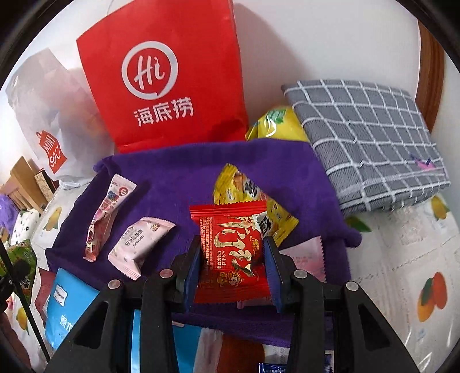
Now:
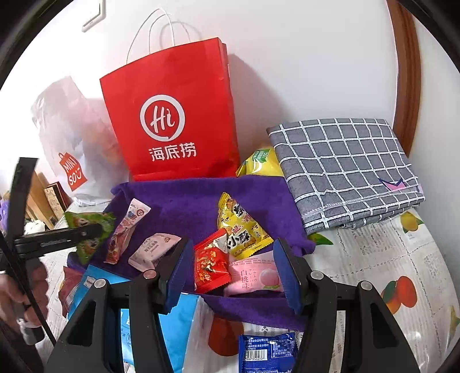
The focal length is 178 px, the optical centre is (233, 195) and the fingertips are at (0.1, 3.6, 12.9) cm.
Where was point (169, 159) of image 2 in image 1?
[159, 121]
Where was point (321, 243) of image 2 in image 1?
[360, 230]
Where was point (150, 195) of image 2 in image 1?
[138, 169]
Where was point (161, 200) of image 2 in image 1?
[151, 174]
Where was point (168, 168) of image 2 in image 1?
[158, 133]
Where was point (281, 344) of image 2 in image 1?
out of view
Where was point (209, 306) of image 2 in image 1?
[217, 329]
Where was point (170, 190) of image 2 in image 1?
[161, 160]
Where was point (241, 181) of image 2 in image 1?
[253, 146]
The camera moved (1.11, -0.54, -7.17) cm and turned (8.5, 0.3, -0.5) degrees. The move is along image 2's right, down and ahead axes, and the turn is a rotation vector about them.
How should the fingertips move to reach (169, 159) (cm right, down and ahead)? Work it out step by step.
Match in image 1: (159, 121)
Lens distortion: too large to triangulate
Estimated depth ≈ 30.9 cm
Right of the camera ≈ -11.9 cm
Down from the camera ≈ -6.7 cm
Offset = (right, down, depth) - fingertips = (-11.9, -6.7, 30.9) - (0.1, 3.6, 12.9) = (-12.0, -10.3, 18.0) cm
Between the fingers? no
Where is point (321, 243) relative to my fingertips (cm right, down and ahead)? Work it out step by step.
Match in image 1: (360, 230)
Lens distortion: too large to triangulate
Estimated depth ≈ 21.7 cm
Right of the camera ≈ 12.2 cm
Down from the camera ≈ 6.6 cm
Offset = (right, down, depth) - fingertips = (12.2, 6.6, 21.7) - (0.1, 3.6, 12.9) = (12.1, 3.0, 8.8) cm
Between the fingers? no
